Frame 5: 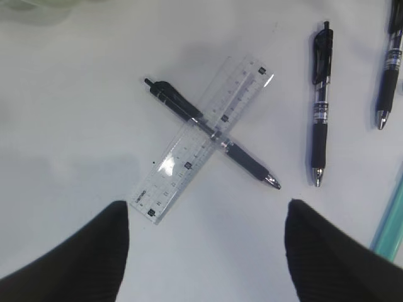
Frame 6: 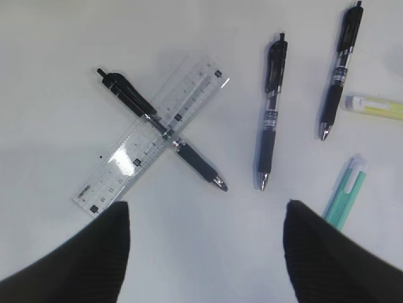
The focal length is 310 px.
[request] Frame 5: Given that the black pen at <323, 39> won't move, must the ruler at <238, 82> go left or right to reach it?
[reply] right
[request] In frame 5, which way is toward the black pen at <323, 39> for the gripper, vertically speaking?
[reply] up
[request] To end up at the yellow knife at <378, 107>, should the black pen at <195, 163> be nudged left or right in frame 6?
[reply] right
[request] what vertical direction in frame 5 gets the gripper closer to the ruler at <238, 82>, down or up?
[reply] up
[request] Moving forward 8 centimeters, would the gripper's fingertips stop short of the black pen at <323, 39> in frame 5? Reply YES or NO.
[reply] YES
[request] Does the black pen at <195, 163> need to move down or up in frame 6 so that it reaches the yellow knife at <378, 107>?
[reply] up
